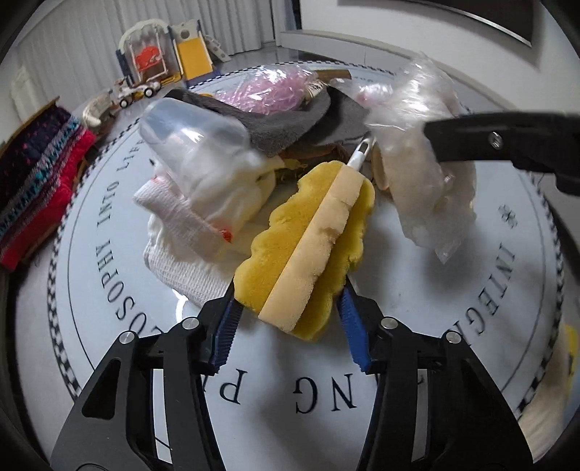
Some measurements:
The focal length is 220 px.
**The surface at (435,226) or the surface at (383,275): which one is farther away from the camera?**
the surface at (383,275)

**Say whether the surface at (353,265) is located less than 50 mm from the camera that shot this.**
no

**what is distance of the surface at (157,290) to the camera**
151 mm

